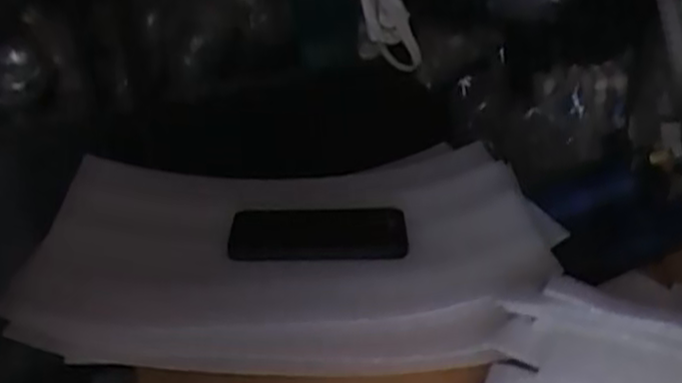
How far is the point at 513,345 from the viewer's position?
0.52 metres

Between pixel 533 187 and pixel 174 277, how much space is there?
0.34 m

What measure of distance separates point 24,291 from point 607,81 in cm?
120.5

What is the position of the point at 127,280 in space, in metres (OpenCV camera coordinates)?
(-0.174, 0.073, 0.642)

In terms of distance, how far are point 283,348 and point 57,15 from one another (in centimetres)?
83.6

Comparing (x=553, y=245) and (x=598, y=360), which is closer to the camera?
(x=598, y=360)

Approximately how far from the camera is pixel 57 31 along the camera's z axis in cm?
122.2

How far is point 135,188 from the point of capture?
2.480ft

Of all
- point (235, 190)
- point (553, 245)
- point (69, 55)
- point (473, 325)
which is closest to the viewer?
point (473, 325)

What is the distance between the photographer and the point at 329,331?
1.934ft

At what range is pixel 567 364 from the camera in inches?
19.57

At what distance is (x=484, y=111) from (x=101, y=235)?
0.87 m

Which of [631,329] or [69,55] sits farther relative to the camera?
[69,55]

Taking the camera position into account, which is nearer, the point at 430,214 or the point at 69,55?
the point at 430,214

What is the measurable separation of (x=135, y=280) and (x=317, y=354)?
17.0 centimetres

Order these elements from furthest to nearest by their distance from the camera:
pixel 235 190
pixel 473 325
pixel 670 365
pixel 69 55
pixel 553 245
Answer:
pixel 69 55 > pixel 235 190 > pixel 553 245 > pixel 473 325 > pixel 670 365

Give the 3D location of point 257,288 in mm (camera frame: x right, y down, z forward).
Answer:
(-67, 78, 634)

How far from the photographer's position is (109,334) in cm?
57.0

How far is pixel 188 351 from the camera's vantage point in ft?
1.88

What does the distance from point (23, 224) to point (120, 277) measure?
34.06 inches

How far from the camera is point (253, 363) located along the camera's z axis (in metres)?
0.57

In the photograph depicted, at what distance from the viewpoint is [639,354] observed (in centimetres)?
48.5

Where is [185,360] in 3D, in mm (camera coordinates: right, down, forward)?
(-113, 123, 571)
